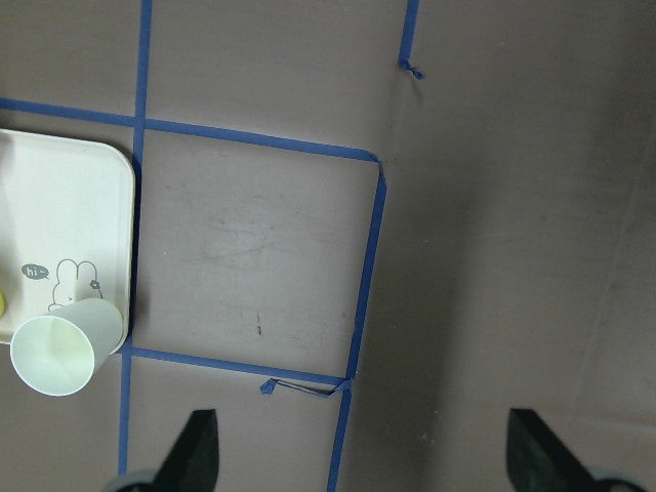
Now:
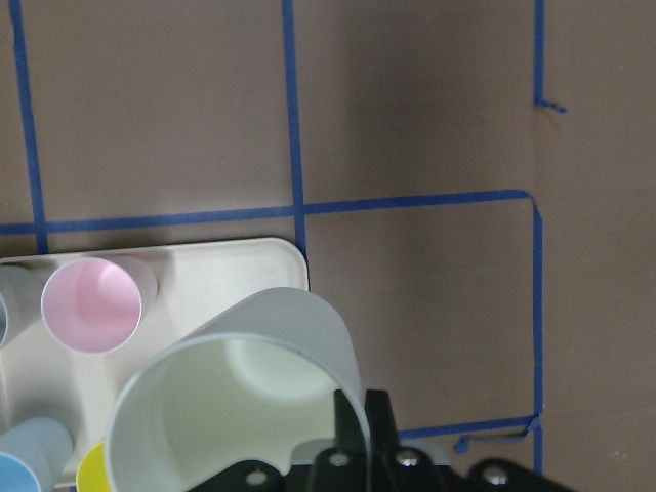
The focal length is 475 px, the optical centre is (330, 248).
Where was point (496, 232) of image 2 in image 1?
[338, 189]
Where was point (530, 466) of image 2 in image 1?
[333, 424]
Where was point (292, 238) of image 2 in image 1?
[129, 149]
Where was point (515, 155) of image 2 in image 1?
[371, 114]
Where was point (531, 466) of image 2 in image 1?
[334, 425]
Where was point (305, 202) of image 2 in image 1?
[147, 116]
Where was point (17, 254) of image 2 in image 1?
out of view
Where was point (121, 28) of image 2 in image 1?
out of view
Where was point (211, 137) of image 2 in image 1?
[63, 30]
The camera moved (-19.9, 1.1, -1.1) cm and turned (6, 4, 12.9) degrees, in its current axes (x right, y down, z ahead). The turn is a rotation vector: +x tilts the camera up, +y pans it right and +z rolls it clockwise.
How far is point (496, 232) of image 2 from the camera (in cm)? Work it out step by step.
Match in image 1: (338, 189)
Lens distortion: small
Corrected for the turn = (338, 189) rotated by (-6, -4, -12.9) degrees = (297, 242)
Disparity in x = 297 − 496 = -199 px
Pixels from centre = 297 − 330 = -33 px
Depth = (focal length × move right − pixels from centre × move ahead) ÷ disparity = (475 × (-19.9) − (-33) × (-1.1)) ÷ (-199) = (-9452.5 − 36.3) ÷ (-199) = -9488.8 ÷ (-199) = 47.7 cm
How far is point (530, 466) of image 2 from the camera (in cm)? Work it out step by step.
Match in image 1: (333, 424)
Lens distortion: small
Corrected for the turn = (333, 424) rotated by (-6, -4, -12.9) degrees = (346, 481)
Disparity in x = 346 − 530 = -184 px
Pixels from centre = 346 − 330 = 16 px
Depth = (focal length × move right − pixels from centre × move ahead) ÷ disparity = (475 × (-19.9) − 16 × (-1.1)) ÷ (-184) = (-9452.5 − (-17.6)) ÷ (-184) = -9434.9 ÷ (-184) = 51.3 cm
